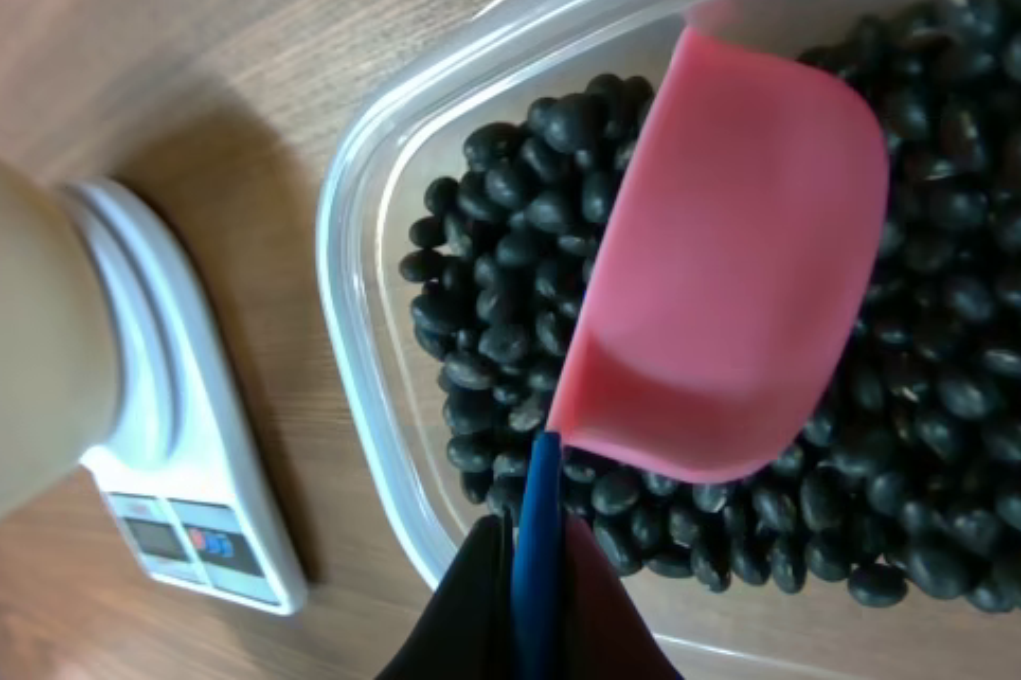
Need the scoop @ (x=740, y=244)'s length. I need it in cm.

6.6 centimeters

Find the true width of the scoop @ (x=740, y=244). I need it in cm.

4.0 centimeters

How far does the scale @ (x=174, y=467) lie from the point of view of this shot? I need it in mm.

319 millimeters

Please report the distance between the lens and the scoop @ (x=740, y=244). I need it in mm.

102 millimeters

